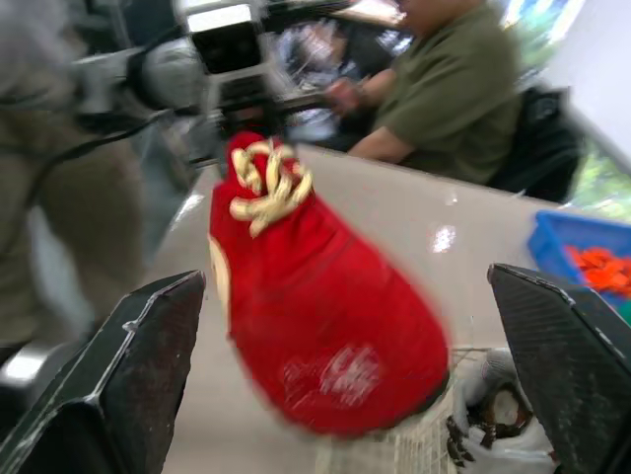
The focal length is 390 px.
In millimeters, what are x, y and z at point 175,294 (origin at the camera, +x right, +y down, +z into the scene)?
(-30, 12, 85)

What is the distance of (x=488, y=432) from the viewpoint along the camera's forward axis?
210 mm

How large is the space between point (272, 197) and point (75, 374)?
113mm

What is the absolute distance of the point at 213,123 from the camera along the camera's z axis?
243 millimetres

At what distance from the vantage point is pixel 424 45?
0.86 metres

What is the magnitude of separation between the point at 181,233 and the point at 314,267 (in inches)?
16.04

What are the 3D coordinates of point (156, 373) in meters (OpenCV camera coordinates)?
(-0.030, 0.025, 0.073)

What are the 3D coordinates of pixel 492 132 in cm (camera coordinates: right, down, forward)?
(40.1, -24.3, 85.8)

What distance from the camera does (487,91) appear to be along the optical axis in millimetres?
811

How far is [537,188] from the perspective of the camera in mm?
830

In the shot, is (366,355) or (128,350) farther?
(366,355)

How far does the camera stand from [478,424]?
218mm

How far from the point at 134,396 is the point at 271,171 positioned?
4.70 inches

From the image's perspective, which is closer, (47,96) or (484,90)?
(47,96)

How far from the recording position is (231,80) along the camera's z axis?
0.26 m

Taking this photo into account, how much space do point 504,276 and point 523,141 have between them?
0.91 m

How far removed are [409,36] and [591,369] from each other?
102.0cm

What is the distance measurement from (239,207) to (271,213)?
0.047 ft

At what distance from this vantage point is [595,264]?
52.8 centimetres

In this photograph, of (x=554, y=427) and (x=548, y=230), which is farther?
(x=548, y=230)

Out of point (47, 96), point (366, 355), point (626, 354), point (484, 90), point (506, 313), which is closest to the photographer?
point (626, 354)

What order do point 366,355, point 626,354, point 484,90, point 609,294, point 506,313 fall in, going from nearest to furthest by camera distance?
1. point 626,354
2. point 506,313
3. point 366,355
4. point 609,294
5. point 484,90

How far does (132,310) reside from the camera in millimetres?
73
